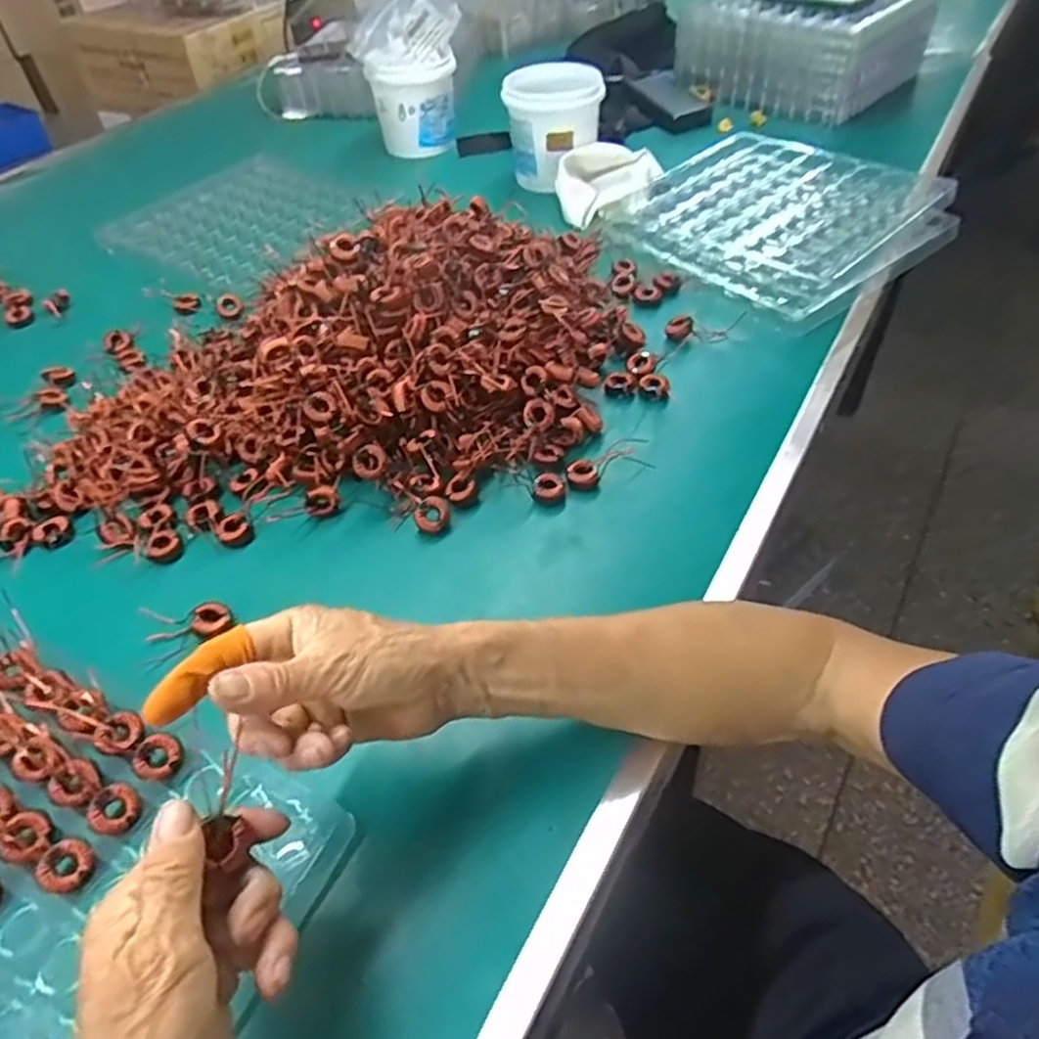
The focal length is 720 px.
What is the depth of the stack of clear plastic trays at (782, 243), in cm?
82.3
